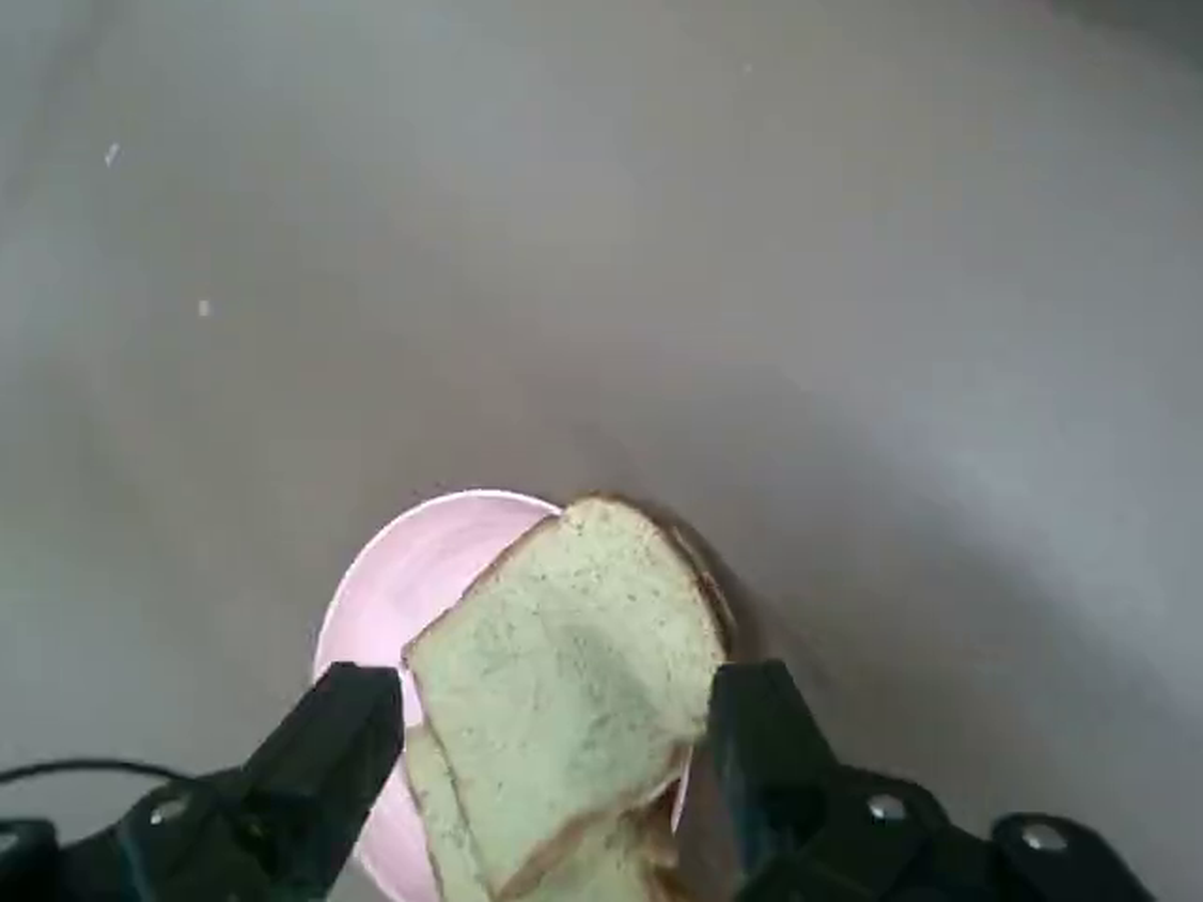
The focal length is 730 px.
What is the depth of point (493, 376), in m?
0.38
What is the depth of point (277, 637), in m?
0.42
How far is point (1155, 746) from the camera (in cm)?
24.4
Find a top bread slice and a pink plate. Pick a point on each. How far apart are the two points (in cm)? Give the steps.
Top bread slice: pixel (570, 668), depth ≈ 28.4 cm
Pink plate: pixel (427, 555), depth ≈ 36.0 cm
Gap in the image plane ≈ 8.2 cm
Depth gap = 36.0 − 28.4 = 7.6 cm
Total distance = √(gap in the image plane² + depth gap²) = √(8.2² + 7.6²) = 11.2 cm
